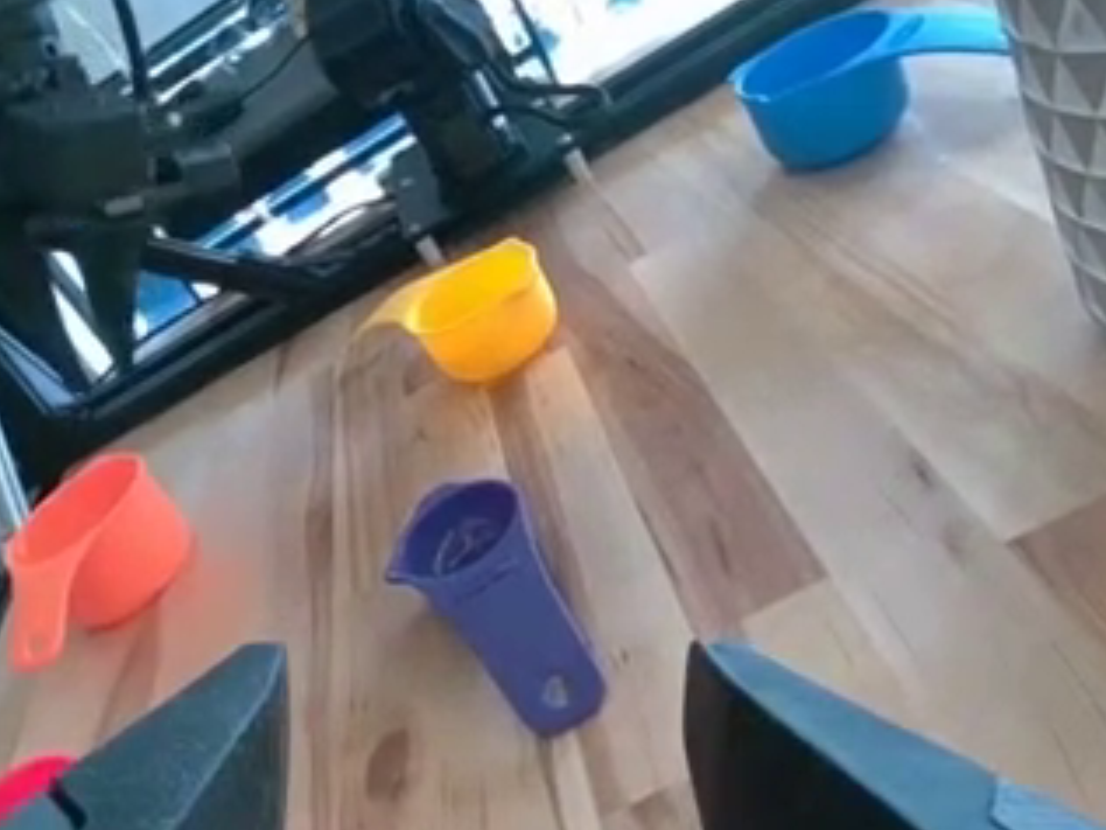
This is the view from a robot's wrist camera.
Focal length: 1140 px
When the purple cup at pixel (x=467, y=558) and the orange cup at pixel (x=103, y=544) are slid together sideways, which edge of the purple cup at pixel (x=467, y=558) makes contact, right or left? left
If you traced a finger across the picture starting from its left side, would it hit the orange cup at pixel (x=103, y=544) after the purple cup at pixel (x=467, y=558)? no
